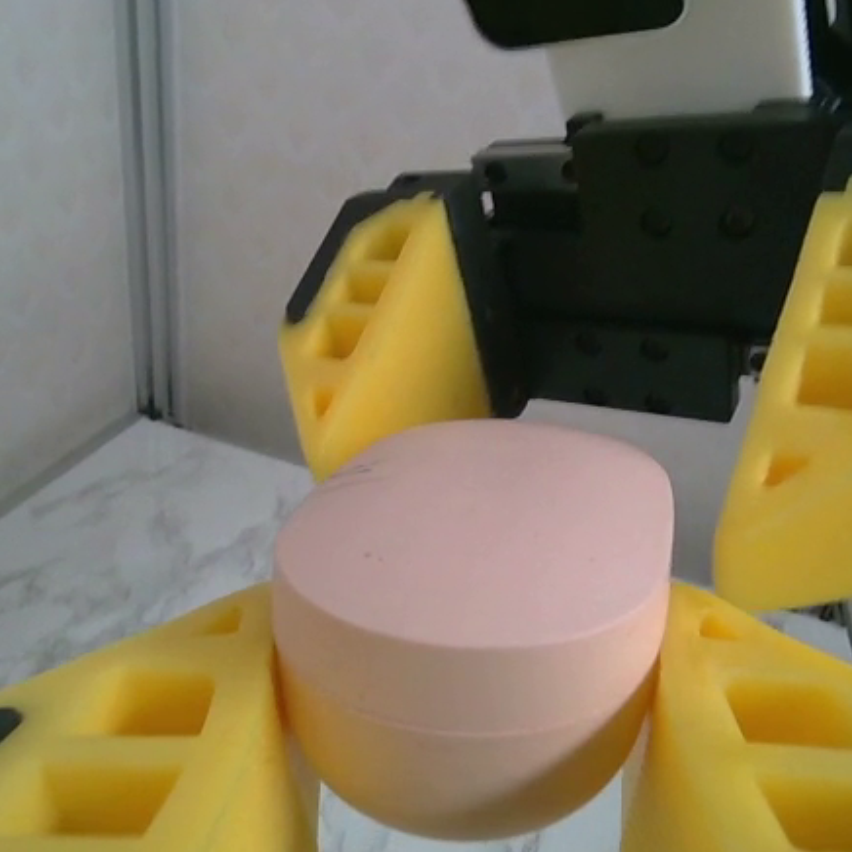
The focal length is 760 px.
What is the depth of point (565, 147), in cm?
17.0
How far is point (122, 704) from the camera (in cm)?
6.7
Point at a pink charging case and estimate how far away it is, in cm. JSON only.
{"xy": [469, 598], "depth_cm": 6.3}
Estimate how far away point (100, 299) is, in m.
0.73
